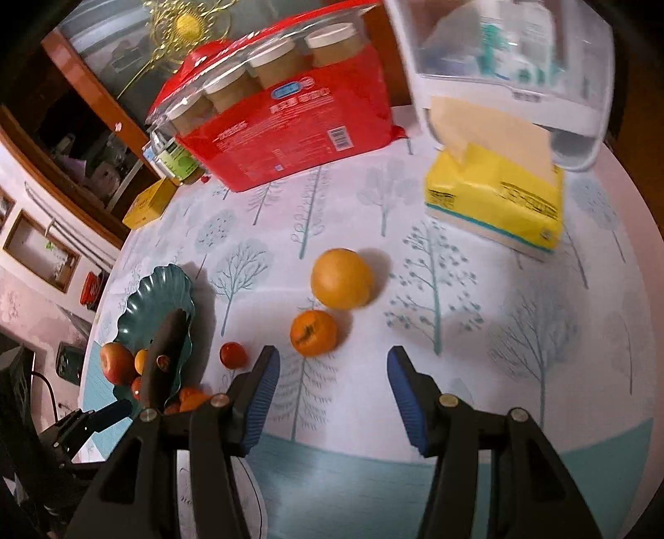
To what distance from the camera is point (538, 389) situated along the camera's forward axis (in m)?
0.14

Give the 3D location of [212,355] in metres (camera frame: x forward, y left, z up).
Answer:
(0.259, 0.137, -0.080)

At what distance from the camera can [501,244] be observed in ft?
0.65

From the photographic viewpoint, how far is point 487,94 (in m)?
0.16

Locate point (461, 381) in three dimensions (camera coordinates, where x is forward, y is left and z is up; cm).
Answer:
(16.8, -9.9, -7.4)

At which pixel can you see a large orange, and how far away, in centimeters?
[342,277], 19.4 centimeters

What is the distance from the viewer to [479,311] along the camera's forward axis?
7.30 inches

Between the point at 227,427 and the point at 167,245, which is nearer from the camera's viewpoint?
the point at 227,427

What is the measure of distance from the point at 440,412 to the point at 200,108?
0.37m

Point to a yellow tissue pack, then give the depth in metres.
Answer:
(493, 203), 0.171 metres

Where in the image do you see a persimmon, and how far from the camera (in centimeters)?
(313, 331), 19.4 centimeters

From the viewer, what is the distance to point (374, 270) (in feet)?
0.78

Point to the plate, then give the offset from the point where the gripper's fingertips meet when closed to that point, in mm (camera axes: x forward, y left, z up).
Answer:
[153, 302], offset (211, 295, 9)

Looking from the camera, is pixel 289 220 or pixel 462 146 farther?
pixel 289 220

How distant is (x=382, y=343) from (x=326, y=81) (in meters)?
0.28

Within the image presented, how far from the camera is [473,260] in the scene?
20.6cm

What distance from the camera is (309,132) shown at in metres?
0.28

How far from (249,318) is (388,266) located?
15.5 centimetres

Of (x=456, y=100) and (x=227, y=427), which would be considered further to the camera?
(x=456, y=100)

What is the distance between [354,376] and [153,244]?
0.50 m

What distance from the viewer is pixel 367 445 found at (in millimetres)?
170
